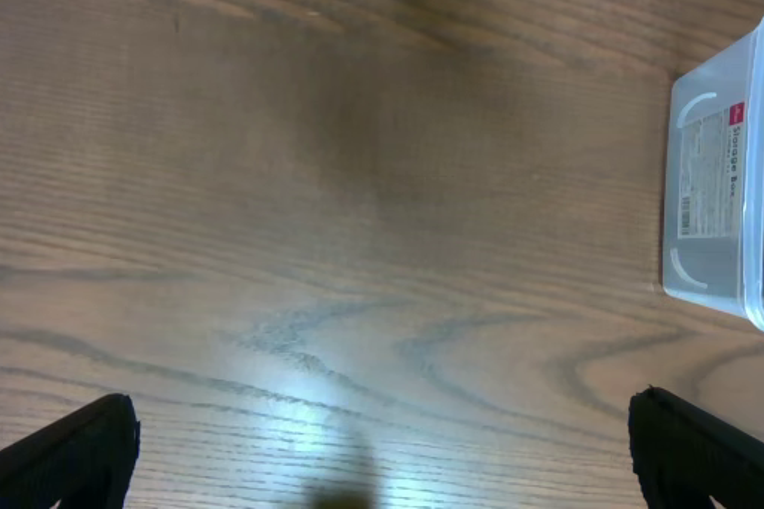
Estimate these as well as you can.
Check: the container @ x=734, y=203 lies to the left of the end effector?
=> No
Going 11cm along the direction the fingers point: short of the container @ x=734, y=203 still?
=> Yes
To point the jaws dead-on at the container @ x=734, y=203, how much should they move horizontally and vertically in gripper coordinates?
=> 18.8cm right and 2.7cm down
